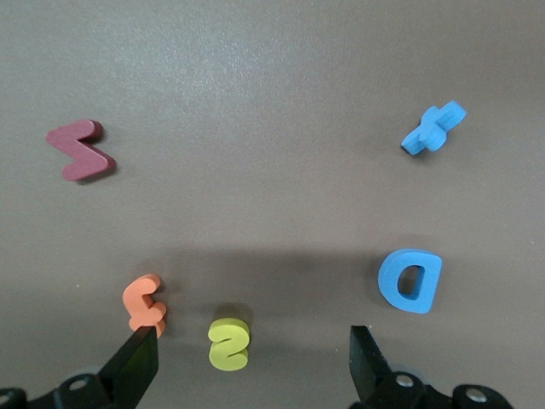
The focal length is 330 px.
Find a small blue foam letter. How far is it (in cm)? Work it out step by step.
Location: (419, 302)
Opposite edges: (400, 308), (415, 249)
Size in the image = sqrt((415 - 400)^2 + (308 - 249)^2) = 61 px
Physical size ≈ 3.1 cm
Distance from the camera = focal length * physical size / size in the image = 330 * 3.1 / 61 = 16.8 cm
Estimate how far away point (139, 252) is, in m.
0.164
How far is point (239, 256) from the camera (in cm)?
16.7
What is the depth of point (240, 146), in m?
0.160
